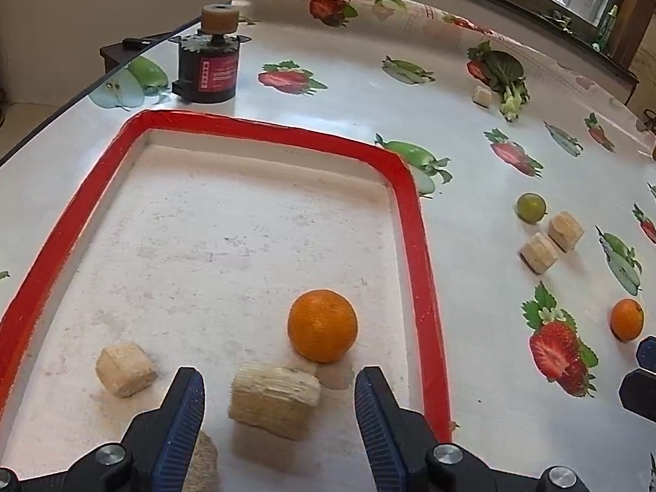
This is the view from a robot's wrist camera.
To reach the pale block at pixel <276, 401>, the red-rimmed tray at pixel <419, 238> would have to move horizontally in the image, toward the left.
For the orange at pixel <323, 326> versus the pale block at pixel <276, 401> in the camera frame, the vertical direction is up.
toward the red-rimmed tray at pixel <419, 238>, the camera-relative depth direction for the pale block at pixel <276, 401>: farther
